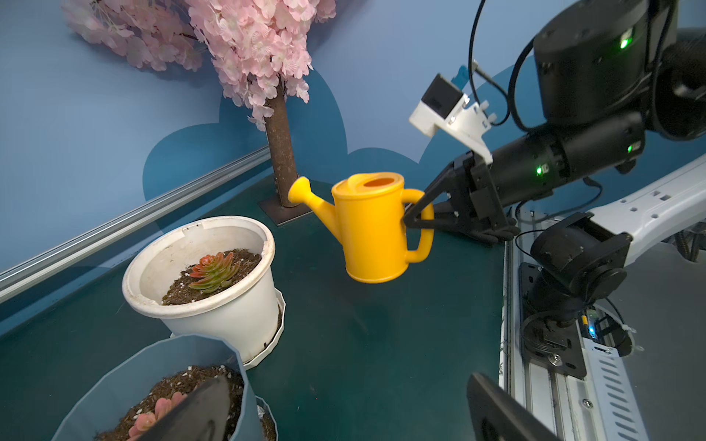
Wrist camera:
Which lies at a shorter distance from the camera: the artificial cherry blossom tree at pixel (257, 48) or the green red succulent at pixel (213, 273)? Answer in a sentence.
The green red succulent is closest.
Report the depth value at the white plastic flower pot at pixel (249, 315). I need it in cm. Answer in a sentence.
It's 29.5 cm away.
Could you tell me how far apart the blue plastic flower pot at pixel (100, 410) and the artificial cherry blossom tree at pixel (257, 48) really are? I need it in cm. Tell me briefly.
Estimated: 47.5 cm.
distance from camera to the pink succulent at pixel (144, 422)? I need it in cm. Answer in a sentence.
Its depth is about 20.4 cm.
